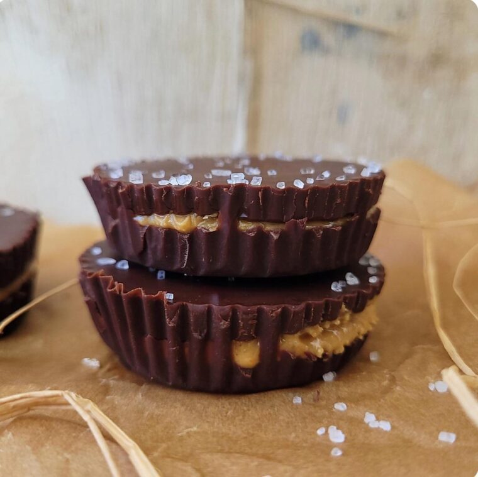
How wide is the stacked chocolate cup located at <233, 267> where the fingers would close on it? 6.4 centimetres
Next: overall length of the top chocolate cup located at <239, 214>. 6.0 centimetres
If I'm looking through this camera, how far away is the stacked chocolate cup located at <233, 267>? 16.2 centimetres
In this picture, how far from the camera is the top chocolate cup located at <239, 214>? 15.8 centimetres
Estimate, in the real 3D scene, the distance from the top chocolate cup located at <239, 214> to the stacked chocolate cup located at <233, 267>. 1.2 centimetres
